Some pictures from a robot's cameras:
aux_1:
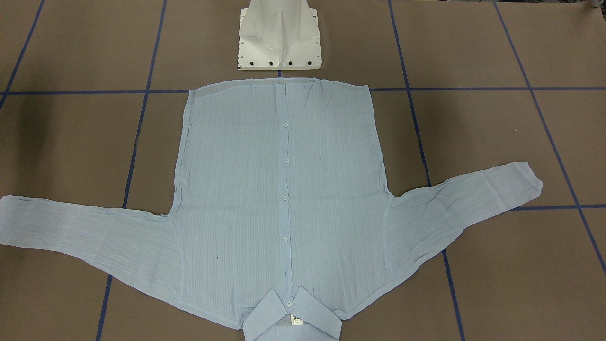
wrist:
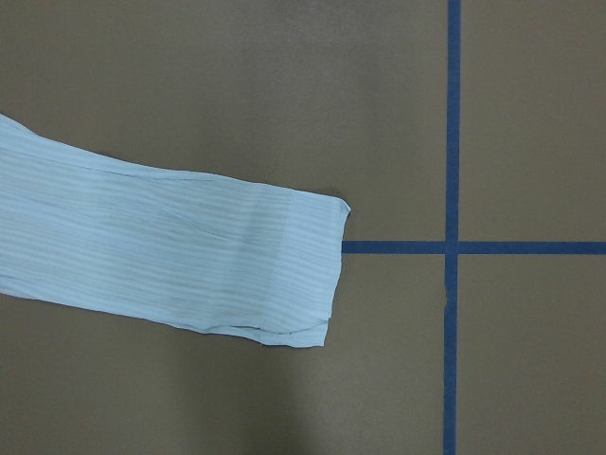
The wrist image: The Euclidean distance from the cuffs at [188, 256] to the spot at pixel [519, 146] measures 0.271 metres.
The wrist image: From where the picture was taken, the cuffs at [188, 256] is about 0.342 metres away.
